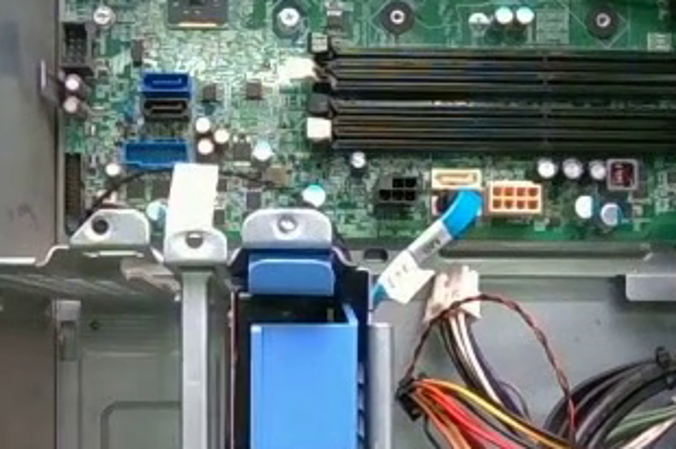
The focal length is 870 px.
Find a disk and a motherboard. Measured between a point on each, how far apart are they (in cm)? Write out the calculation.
Disk: at (306, 389), depth ~ 16.8 cm
Motherboard: at (467, 22), depth ~ 31.0 cm
Offset across the image ~ 13.8 cm
Depth offset = 31.0 - 16.8 = 14.2 cm
Straight-line distance = sqrt(offset across the image**2 + depth offset**2) = sqrt(13.8**2 + 14.2**2) = 19.8 cm
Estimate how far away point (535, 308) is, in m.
0.321
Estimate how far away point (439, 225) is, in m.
0.260
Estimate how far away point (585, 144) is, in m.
0.304
